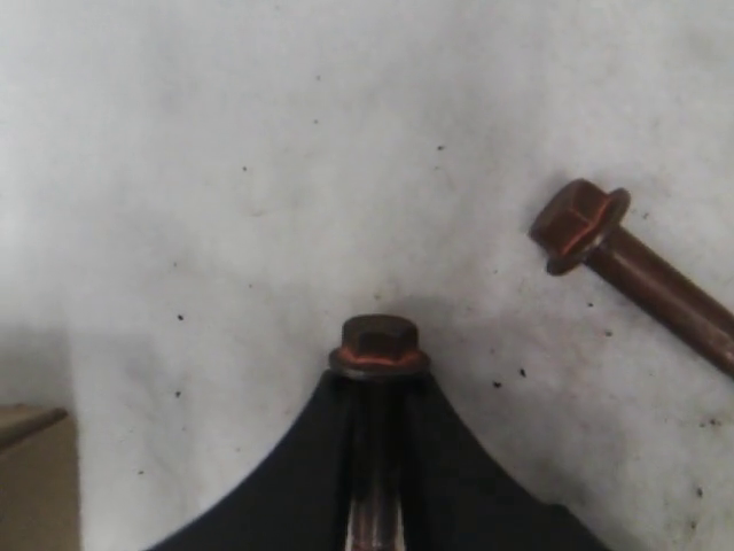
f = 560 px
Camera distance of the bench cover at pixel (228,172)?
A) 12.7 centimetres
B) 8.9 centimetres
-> A) 12.7 centimetres
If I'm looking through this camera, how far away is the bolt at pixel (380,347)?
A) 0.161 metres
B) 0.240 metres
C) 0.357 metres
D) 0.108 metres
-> D) 0.108 metres
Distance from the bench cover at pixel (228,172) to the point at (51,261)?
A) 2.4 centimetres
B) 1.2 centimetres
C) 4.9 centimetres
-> C) 4.9 centimetres
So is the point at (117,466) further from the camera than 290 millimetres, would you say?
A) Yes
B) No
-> B) No
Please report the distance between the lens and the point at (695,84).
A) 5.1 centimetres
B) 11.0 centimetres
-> B) 11.0 centimetres
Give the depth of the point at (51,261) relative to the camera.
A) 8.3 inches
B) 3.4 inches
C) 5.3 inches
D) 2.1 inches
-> C) 5.3 inches
